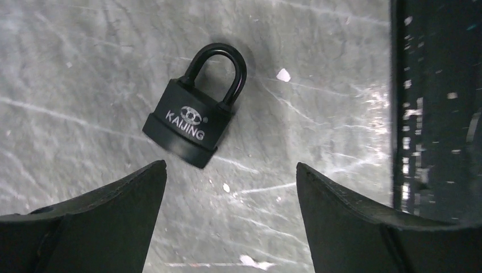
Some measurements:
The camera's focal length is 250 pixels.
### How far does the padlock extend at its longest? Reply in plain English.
My estimate is 8.7 cm.

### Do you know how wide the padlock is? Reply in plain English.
That'd be about 5.1 cm.

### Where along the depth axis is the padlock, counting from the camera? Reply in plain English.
I'd estimate 17.6 cm.

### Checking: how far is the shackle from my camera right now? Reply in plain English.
Looks like 17.1 cm.

